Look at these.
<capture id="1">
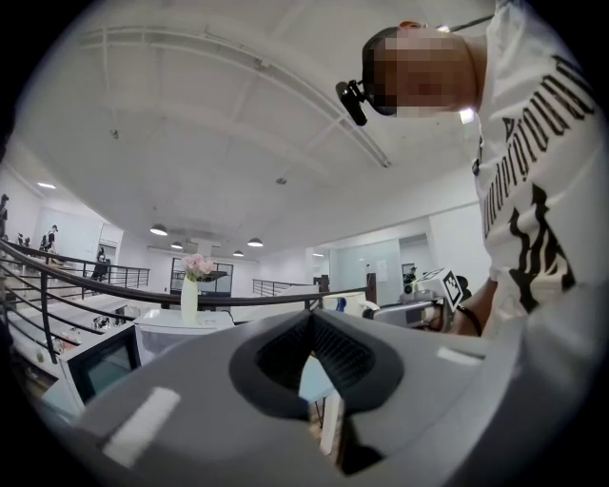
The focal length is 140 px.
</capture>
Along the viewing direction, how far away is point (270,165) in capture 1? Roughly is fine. About 3.0 m
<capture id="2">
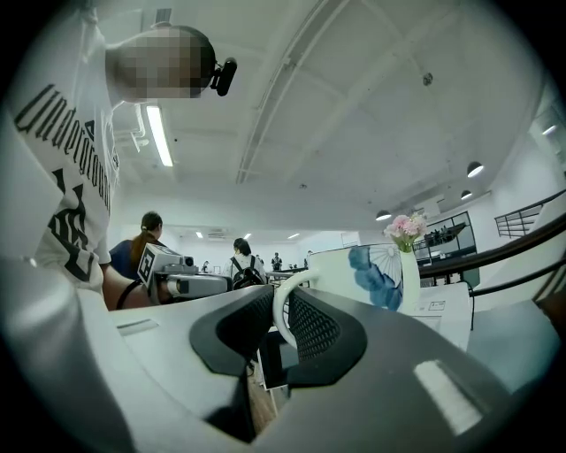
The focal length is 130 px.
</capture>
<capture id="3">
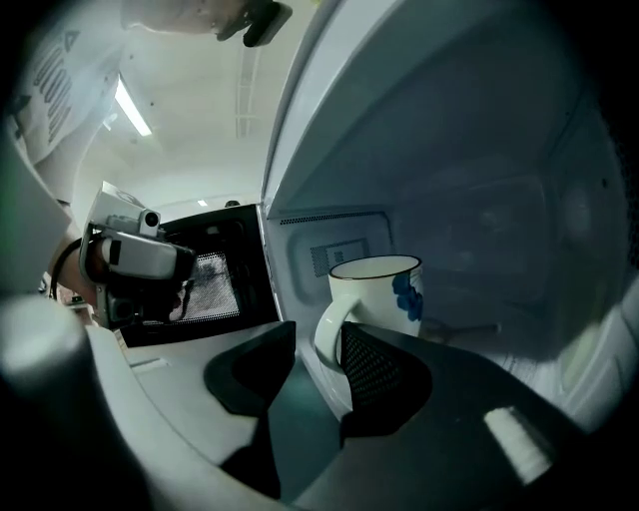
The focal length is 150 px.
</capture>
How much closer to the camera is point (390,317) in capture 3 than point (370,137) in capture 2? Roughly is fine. 2.4 m
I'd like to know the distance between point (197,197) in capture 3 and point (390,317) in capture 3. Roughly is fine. About 3.6 m
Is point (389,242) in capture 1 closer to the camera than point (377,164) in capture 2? Nope
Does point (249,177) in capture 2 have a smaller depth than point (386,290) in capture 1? Yep
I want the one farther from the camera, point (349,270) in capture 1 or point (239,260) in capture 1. Point (239,260) in capture 1
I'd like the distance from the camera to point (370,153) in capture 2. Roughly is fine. About 3.0 m
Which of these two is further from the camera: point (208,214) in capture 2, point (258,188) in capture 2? Point (258,188) in capture 2
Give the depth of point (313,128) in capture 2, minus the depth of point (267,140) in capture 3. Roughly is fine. -0.4 m
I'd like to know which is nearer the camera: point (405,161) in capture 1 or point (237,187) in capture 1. Point (405,161) in capture 1
